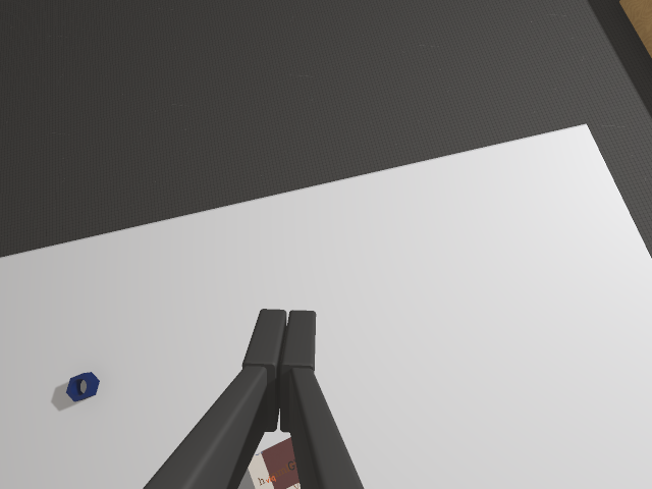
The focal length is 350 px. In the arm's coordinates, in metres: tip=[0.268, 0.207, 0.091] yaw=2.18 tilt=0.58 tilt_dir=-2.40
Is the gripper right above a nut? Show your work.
Nut: at (75, 386)
Spot straight below the gripper: (312, 337)
Error right in the picture ≈ -0.162 m
Error up in the picture ≈ -0.040 m
Picture right, in the arm's axes = (cos(yaw), sin(yaw)) = (cos(2.18), sin(2.18)) = (-0.572, 0.820)
Picture up, in the arm's axes = (-sin(yaw), cos(yaw)) = (-0.820, -0.572)
Move = error right × picture right + error up × picture up = -0.162 × (-0.572, 0.820) + (-0.040) × (-0.820, -0.572) = (0.125, -0.110) m
New position = tip + move = (0.268, 0.207) + (0.125, -0.110) = (0.393, 0.097) m
Length of the move = √(0.125² + (-0.110)²) = 0.167 m
Lined up (within 0.02 m)? 0.167 ≥ 0.02, so no
